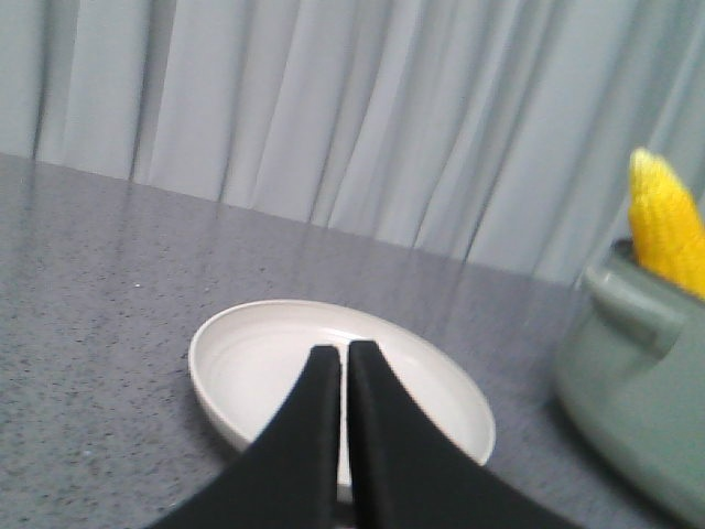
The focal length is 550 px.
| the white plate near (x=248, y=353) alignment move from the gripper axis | left by 6.2 cm, down by 13.9 cm |
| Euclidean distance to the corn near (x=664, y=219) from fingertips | 33.9 cm |
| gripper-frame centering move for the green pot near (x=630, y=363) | right by 19.0 cm, down by 13.4 cm |
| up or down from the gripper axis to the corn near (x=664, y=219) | down |
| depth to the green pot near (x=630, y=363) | 35.9 cm |
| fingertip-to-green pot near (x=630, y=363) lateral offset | right by 19.0 cm |
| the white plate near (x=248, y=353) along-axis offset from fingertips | 22.3 cm |
